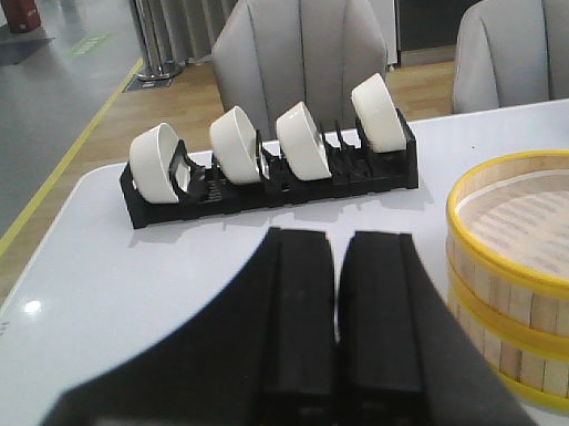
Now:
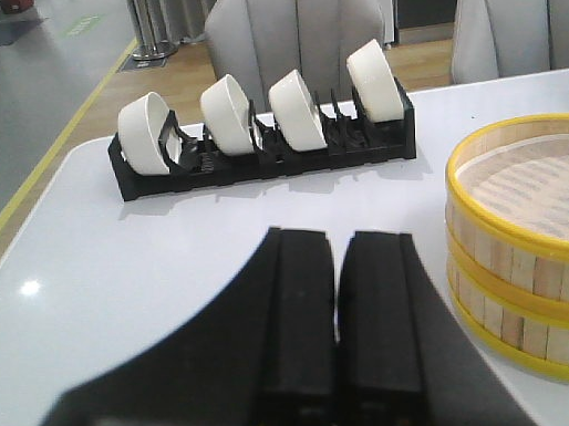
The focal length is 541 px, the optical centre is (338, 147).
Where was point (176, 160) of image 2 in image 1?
[185, 189]
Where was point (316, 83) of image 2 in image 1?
[320, 110]
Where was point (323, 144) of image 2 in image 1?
[328, 174]
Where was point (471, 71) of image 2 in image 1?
[471, 100]
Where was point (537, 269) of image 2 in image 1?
[533, 304]
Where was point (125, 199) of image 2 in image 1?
[135, 227]
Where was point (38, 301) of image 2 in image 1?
[51, 328]
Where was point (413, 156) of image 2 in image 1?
[415, 186]
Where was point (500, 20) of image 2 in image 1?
[500, 50]
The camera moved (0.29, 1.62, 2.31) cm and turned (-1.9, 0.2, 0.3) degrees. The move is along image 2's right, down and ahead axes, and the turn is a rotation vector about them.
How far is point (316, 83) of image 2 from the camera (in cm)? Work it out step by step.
Match in image 1: (320, 110)
Lens distortion: small
Corrected for the turn = (320, 110) rotated by (1.9, -0.2, -0.3) degrees = (318, 92)
Parallax in y = 92 - 83 = 9 px, too small to triangulate
Estimated depth: about 161.2 cm
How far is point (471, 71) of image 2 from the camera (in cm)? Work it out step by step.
Match in image 1: (471, 100)
Lens distortion: small
Corrected for the turn = (471, 100) rotated by (1.9, -0.2, -0.3) degrees = (469, 81)
Parallax in y = 81 - 71 = 10 px
Pixels from centre = 81 - 147 = -66 px
Depth = (focal length * move down - pixels from centre * move ahead) / parallax = (541 * 1.62 - (-66) * 2.31) / 10 = (876.42 - (-152.46)) / 10 = 1028.88 / 10 = 102.9 cm
